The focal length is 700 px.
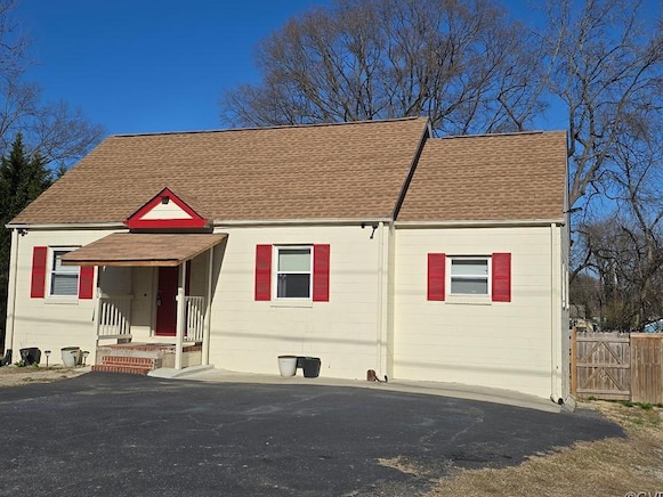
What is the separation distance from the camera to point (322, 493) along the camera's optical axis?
20.6ft

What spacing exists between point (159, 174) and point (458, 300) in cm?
893

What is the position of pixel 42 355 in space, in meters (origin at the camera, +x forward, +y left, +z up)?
(17.30, 7.10, -2.62)

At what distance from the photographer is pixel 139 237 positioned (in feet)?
53.7

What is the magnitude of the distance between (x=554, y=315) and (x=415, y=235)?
3.42 metres

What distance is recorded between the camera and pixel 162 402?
36.1 feet

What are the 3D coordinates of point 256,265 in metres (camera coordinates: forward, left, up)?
(15.97, 1.72, -0.38)

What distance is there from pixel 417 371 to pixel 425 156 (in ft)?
19.4

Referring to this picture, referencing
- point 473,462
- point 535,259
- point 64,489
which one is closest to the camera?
point 64,489

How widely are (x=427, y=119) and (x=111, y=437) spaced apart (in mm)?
13612

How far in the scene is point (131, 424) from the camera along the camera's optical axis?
915 centimetres

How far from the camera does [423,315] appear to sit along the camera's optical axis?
50.2ft

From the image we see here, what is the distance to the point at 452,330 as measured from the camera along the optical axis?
592 inches

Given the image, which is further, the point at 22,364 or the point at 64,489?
the point at 22,364

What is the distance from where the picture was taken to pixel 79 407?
1047 centimetres

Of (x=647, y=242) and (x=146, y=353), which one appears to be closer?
(x=146, y=353)

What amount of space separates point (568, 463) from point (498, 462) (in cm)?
103

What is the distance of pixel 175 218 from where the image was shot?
16251 millimetres

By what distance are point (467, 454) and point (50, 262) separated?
42.3ft

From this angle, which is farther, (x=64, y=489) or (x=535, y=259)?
(x=535, y=259)

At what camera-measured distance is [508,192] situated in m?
15.6

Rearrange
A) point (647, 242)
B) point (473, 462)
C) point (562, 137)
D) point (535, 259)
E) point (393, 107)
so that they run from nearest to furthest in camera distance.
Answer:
1. point (473, 462)
2. point (535, 259)
3. point (562, 137)
4. point (647, 242)
5. point (393, 107)

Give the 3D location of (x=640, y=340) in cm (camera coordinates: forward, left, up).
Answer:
(1608, -713, -212)
